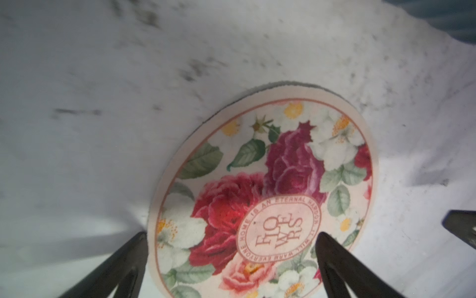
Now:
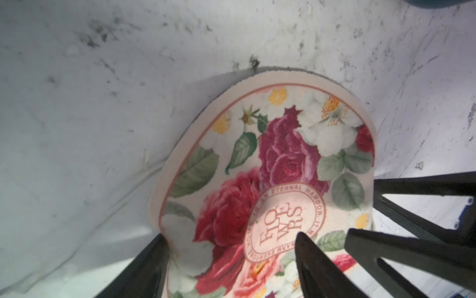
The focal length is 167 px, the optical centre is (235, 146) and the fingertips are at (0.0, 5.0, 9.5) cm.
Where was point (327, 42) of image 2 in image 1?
[375, 72]
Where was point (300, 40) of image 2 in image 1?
[352, 71]
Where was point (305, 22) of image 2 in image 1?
[359, 55]
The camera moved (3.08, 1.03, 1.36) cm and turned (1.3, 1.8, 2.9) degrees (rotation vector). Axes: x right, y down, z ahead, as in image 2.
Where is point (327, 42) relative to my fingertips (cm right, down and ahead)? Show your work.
Same point in image 1: (375, 72)
Lens distortion: small
With the camera's turn undone = (375, 72) rotated by (-1.3, -1.8, -2.9) degrees = (361, 72)
Shift in x = 361 - 327 = 34 px
Pixels from centre = 361 - 235 = 126 px
Depth = (focal length * move right - pixels from centre * move ahead) / shift = (167 * 3.08 - 126 * 1.36) / 34 = (514.36 - 171.36) / 34 = 343 / 34 = 10.1 cm
Right of the camera ≈ 5.6 cm
Down from the camera ≈ -5.9 cm
From the fingertips = (right, down, depth) - fingertips = (5.6, -5.9, 10.1) - (0.0, 5.0, 9.5) = (5.6, -10.9, 0.6) cm
Is that point where the fingertips would close? no
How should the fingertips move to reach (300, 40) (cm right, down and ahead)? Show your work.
Same point in image 1: (352, 71)
Lens distortion: small
With the camera's turn undone = (352, 71) rotated by (-1.3, -1.8, -2.9) degrees = (340, 72)
Shift in x = 340 - 300 = 40 px
Pixels from centre = 340 - 235 = 105 px
Depth = (focal length * move right - pixels from centre * move ahead) / shift = (167 * 3.08 - 105 * 1.36) / 40 = (514.36 - 142.8) / 40 = 371.56 / 40 = 9.3 cm
Right of the camera ≈ 3.6 cm
Down from the camera ≈ -5.5 cm
From the fingertips = (right, down, depth) - fingertips = (3.6, -5.5, 9.3) - (0.0, 5.0, 9.5) = (3.6, -10.5, -0.2) cm
Is that point where the fingertips would close? no
